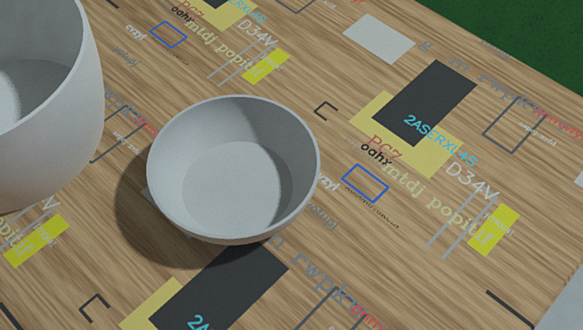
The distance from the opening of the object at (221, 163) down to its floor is 26 mm.
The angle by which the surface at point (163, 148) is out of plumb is 16 degrees.
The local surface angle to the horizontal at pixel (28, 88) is 0 degrees.
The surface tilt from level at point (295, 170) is 47 degrees.
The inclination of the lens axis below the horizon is 56 degrees.
